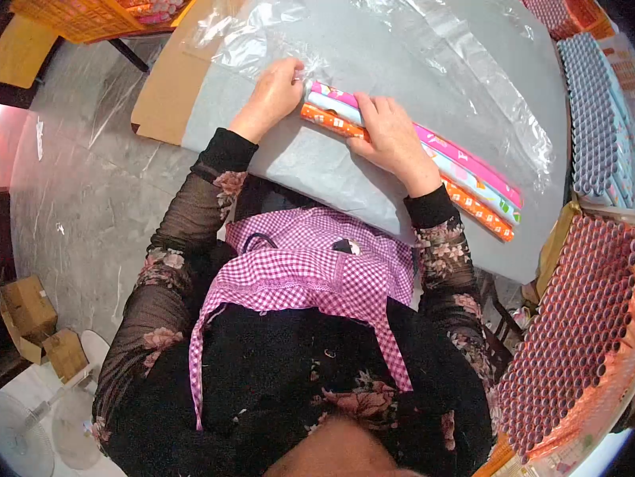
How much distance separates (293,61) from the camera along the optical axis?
0.902 feet

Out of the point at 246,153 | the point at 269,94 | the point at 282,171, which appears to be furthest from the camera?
the point at 282,171

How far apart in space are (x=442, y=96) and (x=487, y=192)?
7.62 inches

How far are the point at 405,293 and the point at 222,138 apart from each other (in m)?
0.400

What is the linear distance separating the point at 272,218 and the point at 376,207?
173 millimetres

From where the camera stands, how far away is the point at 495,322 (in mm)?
928

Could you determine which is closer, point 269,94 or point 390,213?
point 269,94

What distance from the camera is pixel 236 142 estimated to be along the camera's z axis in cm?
30.0

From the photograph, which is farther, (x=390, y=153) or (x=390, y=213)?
(x=390, y=213)

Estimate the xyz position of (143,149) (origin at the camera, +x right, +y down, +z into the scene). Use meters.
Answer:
(-0.722, -0.373, 0.783)

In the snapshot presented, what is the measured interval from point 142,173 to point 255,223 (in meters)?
0.750

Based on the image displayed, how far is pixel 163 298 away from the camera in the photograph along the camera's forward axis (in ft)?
0.676

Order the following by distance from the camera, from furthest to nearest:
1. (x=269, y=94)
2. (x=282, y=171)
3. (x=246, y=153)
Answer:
(x=282, y=171) → (x=246, y=153) → (x=269, y=94)

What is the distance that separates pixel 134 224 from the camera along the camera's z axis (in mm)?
813

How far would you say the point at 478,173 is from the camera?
1.158 feet

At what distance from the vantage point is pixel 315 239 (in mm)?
372

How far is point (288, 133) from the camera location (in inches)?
14.39

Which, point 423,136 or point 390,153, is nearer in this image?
point 390,153

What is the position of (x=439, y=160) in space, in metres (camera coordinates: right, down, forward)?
(0.198, -0.125, 0.345)

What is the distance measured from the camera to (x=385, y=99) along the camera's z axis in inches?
12.07

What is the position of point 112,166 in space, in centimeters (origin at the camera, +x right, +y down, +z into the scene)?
(-91.1, -32.3, 77.3)

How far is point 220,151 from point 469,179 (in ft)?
1.295

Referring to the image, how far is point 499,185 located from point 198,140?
542 mm
